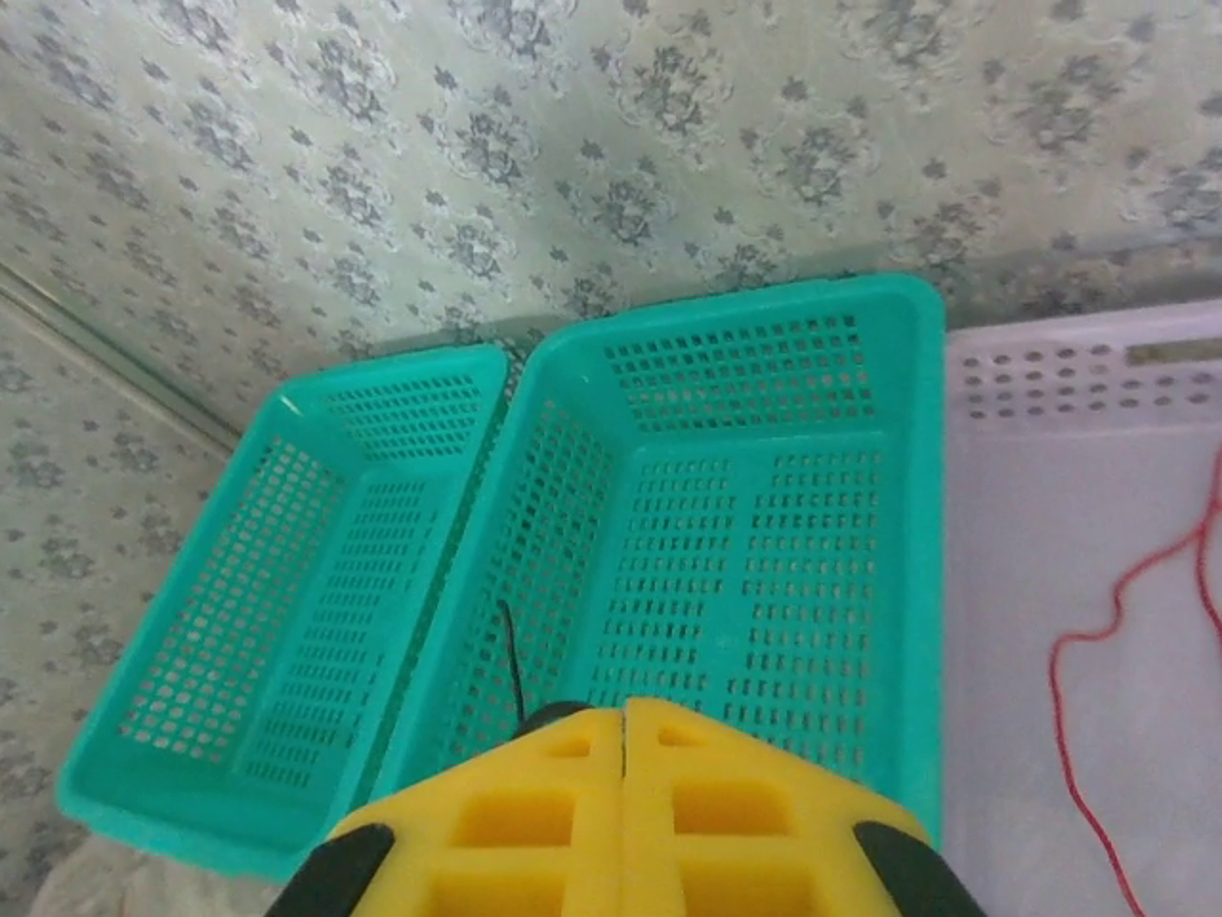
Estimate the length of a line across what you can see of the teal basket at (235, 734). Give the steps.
Actual size ≈ 35.6 cm
Edge pixels: (174, 855), (453, 350)
Apparent size = sqrt((453 - 174)^2 + (855 - 350)^2) = 577 px
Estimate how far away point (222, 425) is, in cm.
79.8
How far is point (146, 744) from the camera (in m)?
0.520
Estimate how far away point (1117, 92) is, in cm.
33.4
